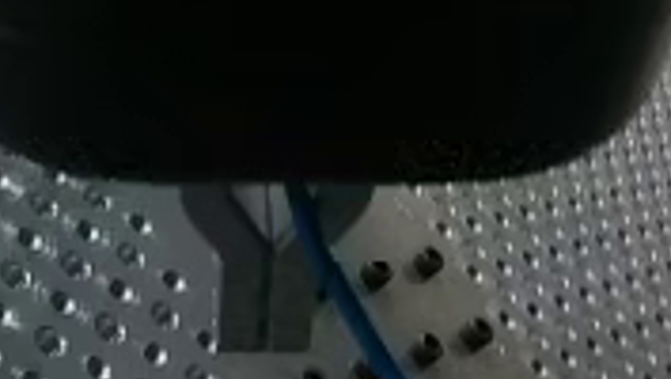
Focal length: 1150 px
Measured in 3D, the distance from the spot at pixel column 339, row 244 to the spot at pixel column 187, row 305 is eight centimetres.
Measured in 3D, the distance from the spot at pixel column 612, row 225 to the spot at pixel column 646, row 157 is eight centimetres.
Measured in 3D, the distance from the spot at pixel column 513, row 28 to the spot at pixel column 441, row 350 is twenty-nine centimetres.
